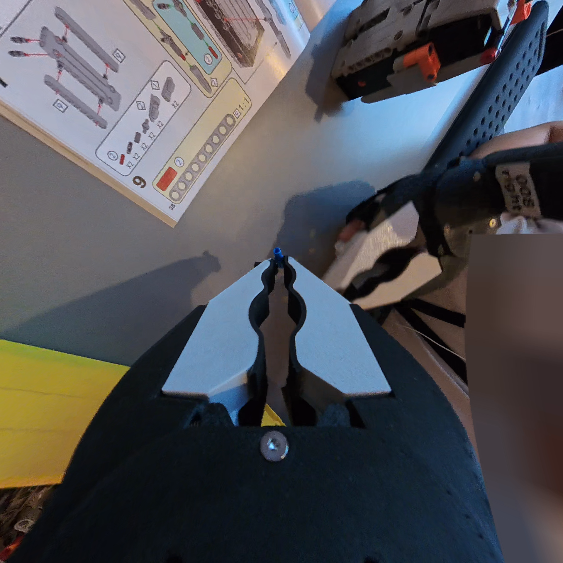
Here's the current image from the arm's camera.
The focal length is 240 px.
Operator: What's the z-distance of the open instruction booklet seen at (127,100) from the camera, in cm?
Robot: 14 cm
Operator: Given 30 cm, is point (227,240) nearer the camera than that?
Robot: Yes
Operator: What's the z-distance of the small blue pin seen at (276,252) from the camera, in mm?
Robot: 142 mm
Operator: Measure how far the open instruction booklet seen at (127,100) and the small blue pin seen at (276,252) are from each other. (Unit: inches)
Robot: 5 in
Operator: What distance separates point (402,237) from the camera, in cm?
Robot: 18 cm
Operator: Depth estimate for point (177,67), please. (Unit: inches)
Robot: 6 in
